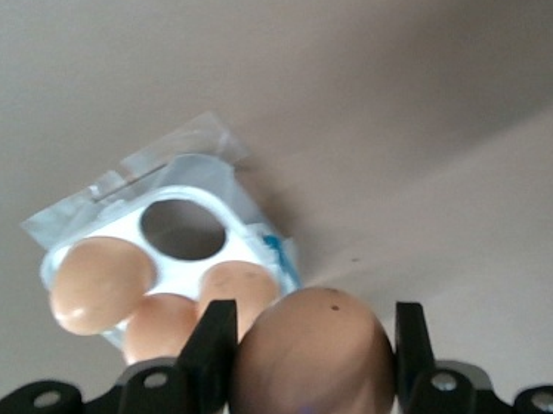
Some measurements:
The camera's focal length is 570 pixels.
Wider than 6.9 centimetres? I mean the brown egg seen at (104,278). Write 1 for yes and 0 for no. 0
